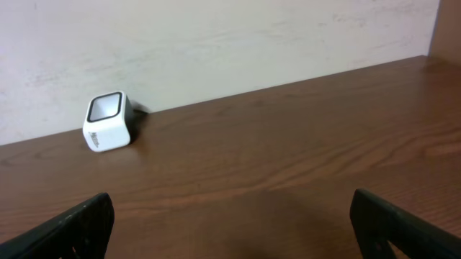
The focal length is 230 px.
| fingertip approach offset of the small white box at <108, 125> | 36 centimeters. |
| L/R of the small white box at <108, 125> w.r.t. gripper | Left. |
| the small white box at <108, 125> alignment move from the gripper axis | Left 24 centimeters, down 12 centimeters. |
